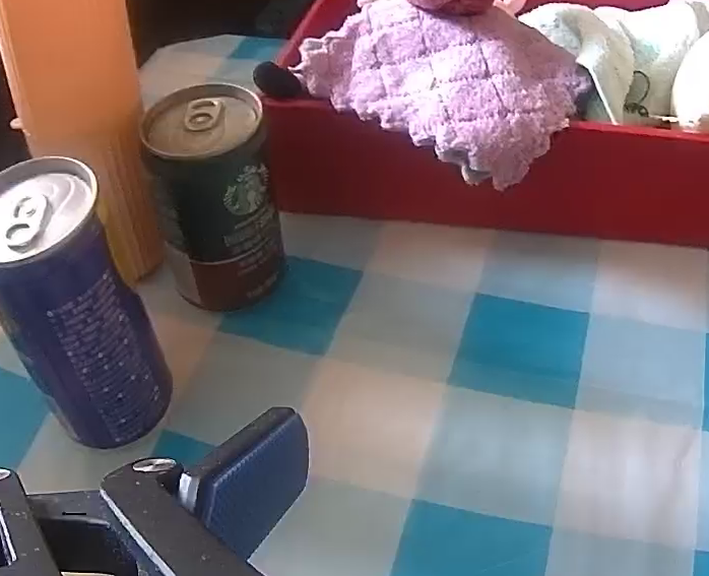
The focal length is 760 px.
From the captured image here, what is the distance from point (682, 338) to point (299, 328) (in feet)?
0.58

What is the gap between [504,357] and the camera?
331 mm

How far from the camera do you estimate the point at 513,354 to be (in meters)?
0.33

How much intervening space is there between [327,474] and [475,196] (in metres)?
0.16

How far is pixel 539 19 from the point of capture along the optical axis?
0.36 meters

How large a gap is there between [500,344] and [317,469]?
3.94 inches

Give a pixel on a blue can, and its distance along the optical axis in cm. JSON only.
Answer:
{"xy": [62, 306], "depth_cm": 24.7}

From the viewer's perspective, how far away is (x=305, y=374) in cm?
33.3

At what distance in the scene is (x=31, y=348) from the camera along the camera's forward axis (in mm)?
259

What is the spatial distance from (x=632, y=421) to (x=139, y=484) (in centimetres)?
24.9

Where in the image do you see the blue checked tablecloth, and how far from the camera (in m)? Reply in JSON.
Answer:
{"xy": [529, 346], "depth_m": 0.333}

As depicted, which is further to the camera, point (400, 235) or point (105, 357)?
point (400, 235)

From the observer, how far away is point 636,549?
0.856 feet

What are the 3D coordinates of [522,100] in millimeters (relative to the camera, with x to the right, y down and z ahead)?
(74, -84, 327)

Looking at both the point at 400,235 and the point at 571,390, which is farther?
the point at 400,235

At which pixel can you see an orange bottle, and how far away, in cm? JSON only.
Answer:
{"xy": [62, 52], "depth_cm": 28.2}

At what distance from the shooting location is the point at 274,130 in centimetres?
36.6

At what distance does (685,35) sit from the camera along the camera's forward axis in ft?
1.17

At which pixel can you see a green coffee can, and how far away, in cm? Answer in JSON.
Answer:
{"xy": [213, 195], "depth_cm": 30.6}

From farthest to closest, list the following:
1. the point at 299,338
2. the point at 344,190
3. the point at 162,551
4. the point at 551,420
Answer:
the point at 344,190, the point at 299,338, the point at 551,420, the point at 162,551

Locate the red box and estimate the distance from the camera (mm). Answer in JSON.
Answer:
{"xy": [559, 185], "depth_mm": 353}

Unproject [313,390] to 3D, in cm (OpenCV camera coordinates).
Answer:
(-1.8, 4.4, 32.7)
